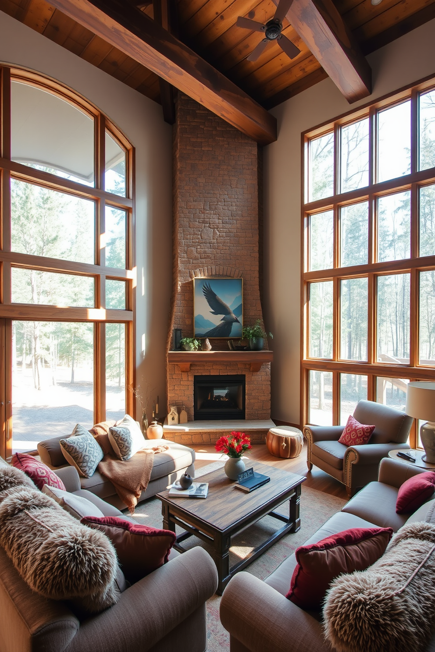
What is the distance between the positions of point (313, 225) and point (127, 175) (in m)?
3.32

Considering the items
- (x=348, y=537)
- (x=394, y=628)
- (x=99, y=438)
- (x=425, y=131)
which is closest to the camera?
(x=394, y=628)

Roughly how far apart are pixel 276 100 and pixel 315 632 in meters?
7.33

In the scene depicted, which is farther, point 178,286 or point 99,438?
point 178,286

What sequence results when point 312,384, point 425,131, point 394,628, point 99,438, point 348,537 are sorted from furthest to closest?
point 312,384, point 425,131, point 99,438, point 348,537, point 394,628

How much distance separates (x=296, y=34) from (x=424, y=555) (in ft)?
20.9

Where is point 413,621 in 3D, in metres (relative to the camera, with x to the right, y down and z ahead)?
(0.63, 0.95, 1.13)

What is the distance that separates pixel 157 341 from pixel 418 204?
457 centimetres

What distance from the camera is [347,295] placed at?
18.7 feet

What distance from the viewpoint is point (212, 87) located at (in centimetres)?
495

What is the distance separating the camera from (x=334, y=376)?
5727 mm

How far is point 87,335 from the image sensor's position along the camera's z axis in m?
5.44

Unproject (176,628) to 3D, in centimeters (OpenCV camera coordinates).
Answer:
(-20, 147, 171)

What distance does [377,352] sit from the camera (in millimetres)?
5305

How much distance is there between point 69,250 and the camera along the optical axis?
518 cm

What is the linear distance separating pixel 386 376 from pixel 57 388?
4.76 meters

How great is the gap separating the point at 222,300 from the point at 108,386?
93.4 inches

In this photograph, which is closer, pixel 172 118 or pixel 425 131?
pixel 425 131

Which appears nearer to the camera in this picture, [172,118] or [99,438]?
[99,438]

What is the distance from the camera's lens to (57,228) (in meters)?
5.05

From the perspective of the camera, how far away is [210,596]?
175cm

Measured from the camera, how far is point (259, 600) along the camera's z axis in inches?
62.2

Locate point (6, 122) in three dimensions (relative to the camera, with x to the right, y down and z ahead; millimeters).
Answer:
(-2693, -2598, 4500)
